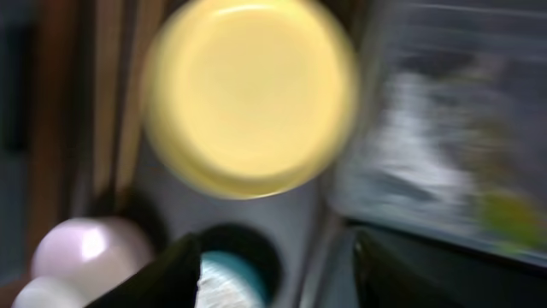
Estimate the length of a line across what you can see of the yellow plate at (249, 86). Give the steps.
Actual size ≈ 20.8 cm
Opposite edges: (145, 99), (355, 99)
Apparent size = 355 - 145 = 210 px
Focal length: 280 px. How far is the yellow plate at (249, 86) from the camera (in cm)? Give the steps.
Depth = focal length · actual size / apparent size = 280 · 20.8 / 210 = 27.7 cm
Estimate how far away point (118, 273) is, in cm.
27.8
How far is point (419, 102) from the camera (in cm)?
22.6
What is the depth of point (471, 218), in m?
0.226
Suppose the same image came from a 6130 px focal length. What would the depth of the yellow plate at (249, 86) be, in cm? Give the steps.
Depth = focal length · actual size / apparent size = 6130 · 20.8 / 210 = 607.2 cm
